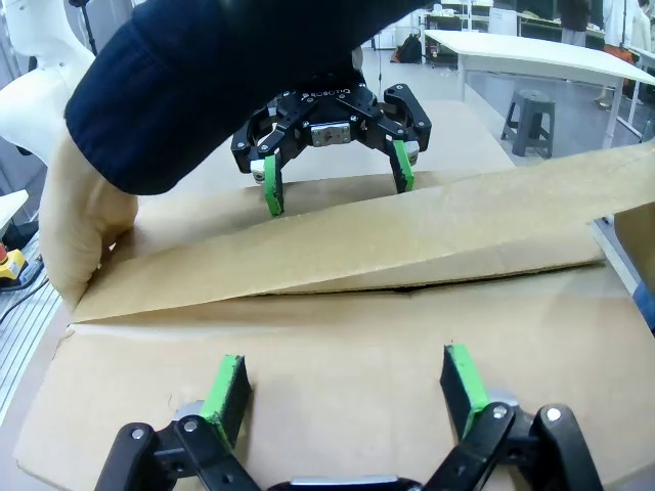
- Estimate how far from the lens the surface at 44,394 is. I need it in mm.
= 163
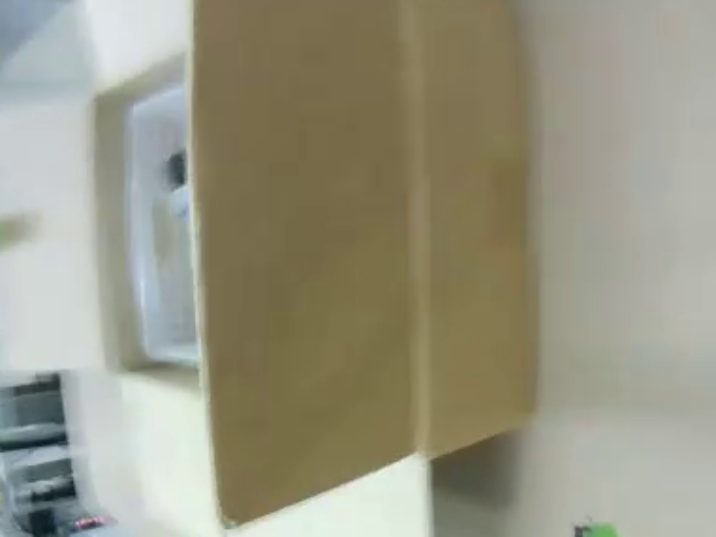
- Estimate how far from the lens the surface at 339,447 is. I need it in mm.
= 277
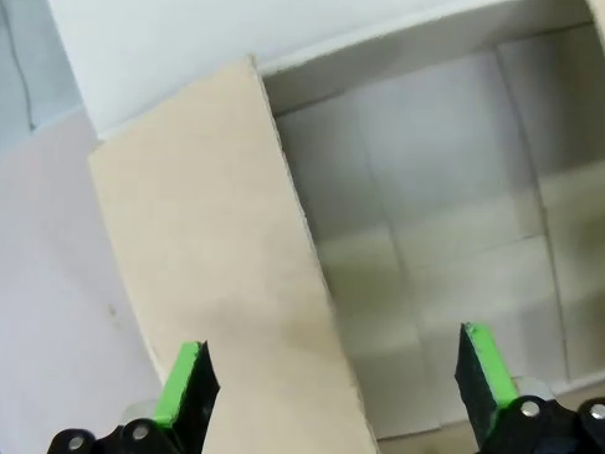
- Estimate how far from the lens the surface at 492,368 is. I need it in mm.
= 111
